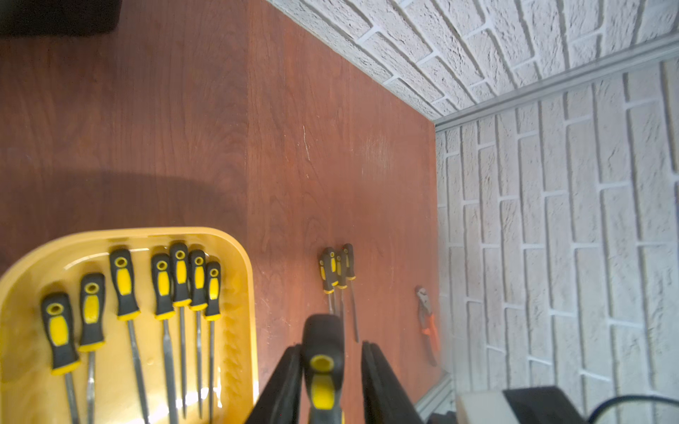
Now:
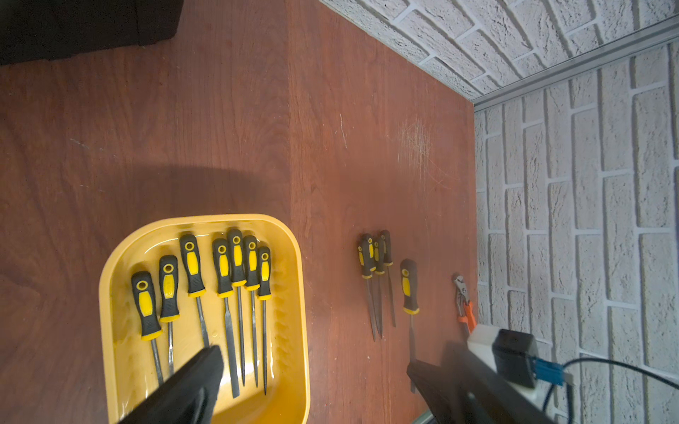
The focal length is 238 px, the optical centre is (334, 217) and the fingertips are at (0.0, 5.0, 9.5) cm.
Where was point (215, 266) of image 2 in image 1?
[154, 284]
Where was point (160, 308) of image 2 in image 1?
[79, 335]
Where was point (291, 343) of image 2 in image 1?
[242, 369]
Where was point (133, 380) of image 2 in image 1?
[37, 423]
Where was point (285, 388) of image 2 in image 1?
[233, 417]
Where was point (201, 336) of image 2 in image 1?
[132, 365]
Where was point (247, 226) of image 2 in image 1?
[195, 239]
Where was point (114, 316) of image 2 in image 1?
[8, 349]
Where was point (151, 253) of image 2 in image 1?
[72, 270]
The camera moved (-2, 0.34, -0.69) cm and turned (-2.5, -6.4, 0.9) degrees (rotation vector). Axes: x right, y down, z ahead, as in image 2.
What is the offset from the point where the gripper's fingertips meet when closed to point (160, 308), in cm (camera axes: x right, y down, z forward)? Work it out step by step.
Same point in image 1: (79, 335)
Lens distortion: small, but non-square pixels can throw off triangulation
Depth by eye ≈ 23.9 cm
Right of the camera ≈ -17.6 cm
Down from the camera ≈ 8.6 cm
Offset = (right, down, depth) - fingertips = (-17.6, 8.6, 23.9) - (0.0, 5.0, 9.5) = (-17.6, 3.6, 14.4) cm
Would closing now pinch that exact spot? no
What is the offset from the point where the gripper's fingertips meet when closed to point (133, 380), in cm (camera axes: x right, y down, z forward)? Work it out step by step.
Same point in image 1: (37, 423)
Lens distortion: small, but non-square pixels can throw off triangulation
Depth by eye ≈ 22.2 cm
Right of the camera ≈ -18.9 cm
Down from the camera ≈ 14.4 cm
Offset = (right, down, depth) - fingertips = (-18.9, 14.4, 22.2) - (0.0, 5.0, 9.5) = (-18.9, 9.4, 12.7) cm
Would closing now pinch that exact spot? no
